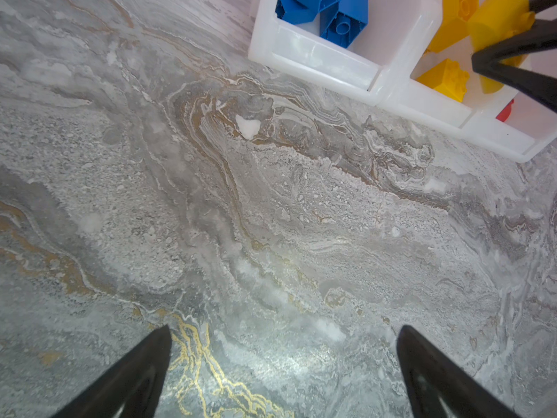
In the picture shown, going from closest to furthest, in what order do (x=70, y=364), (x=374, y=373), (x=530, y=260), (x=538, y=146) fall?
(x=70, y=364) < (x=374, y=373) < (x=538, y=146) < (x=530, y=260)

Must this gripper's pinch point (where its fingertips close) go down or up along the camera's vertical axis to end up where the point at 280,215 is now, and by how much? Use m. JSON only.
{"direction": "up", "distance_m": 0.044}

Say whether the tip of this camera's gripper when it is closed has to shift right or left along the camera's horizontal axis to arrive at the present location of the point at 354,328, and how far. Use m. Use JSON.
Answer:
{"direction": "right", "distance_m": 0.069}

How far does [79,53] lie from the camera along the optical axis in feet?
0.518

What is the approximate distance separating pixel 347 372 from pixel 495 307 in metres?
0.229

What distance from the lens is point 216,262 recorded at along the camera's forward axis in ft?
0.586

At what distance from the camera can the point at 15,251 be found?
14.0cm

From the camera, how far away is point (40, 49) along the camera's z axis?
151 millimetres

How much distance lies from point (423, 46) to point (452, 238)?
201 millimetres

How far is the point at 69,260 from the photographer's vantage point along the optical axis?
0.149 metres

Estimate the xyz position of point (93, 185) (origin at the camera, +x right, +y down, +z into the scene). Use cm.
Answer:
(-12.0, -1.5, 15.6)

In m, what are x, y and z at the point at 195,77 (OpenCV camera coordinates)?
(-0.065, -0.096, 0.183)

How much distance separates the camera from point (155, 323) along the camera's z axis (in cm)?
16.2

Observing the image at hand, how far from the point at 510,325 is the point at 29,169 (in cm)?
50.6

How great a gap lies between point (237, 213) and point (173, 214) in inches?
1.82

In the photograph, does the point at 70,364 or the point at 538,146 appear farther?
the point at 538,146

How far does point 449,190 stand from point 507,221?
0.122m

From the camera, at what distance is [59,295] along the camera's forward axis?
14.6 centimetres

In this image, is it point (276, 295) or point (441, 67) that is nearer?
point (276, 295)

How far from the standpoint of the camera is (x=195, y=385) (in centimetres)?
16.8

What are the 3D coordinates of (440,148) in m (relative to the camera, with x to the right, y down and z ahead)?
(0.196, -0.069, 0.278)

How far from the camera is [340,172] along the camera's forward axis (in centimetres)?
22.5

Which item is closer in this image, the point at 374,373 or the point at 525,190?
the point at 374,373

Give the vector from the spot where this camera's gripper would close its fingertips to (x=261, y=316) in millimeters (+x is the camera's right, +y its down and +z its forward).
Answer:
(-15, 30, 93)

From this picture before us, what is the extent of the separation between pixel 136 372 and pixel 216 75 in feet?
0.612

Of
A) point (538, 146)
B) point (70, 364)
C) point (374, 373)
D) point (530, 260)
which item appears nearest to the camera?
point (70, 364)

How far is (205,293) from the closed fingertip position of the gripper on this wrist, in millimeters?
97
